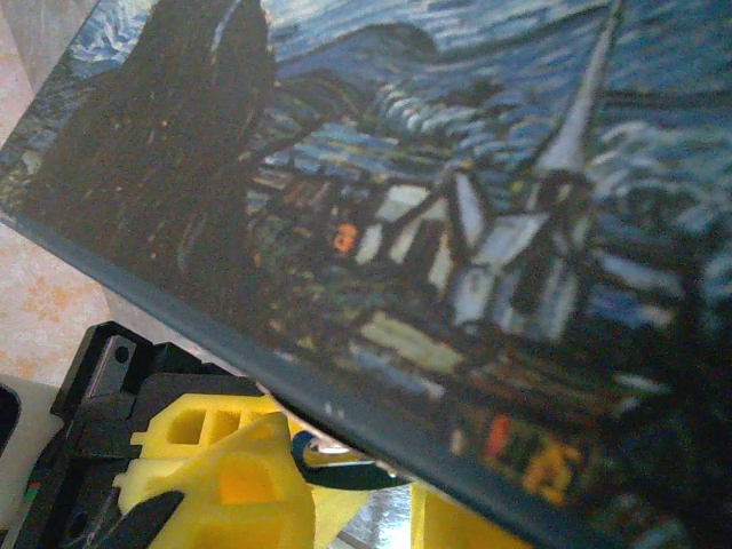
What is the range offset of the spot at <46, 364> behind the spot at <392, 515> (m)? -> ~0.280 m
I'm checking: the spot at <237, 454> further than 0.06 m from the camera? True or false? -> true
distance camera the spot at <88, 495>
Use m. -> ~0.129 m
